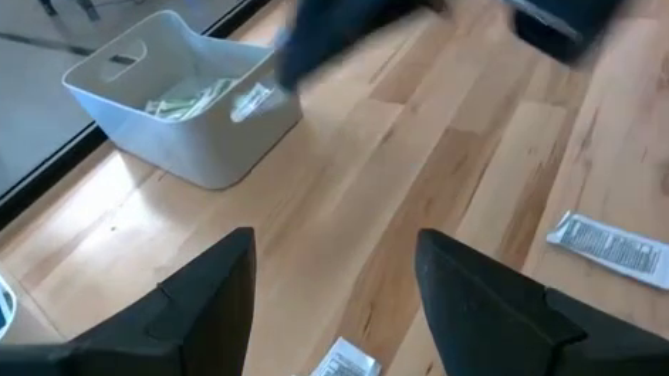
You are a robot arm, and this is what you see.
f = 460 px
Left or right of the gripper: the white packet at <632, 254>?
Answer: right
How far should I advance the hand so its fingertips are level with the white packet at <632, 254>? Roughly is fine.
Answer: 14 centimeters
